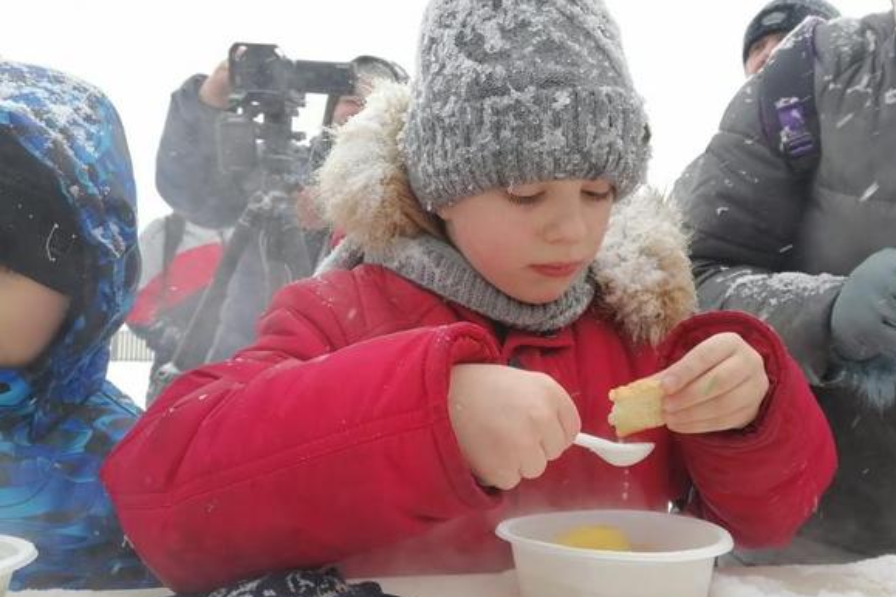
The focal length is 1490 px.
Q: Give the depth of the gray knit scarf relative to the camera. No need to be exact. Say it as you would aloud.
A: one hundred twenty-four centimetres
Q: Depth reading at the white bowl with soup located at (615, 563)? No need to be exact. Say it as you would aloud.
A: one hundred five centimetres
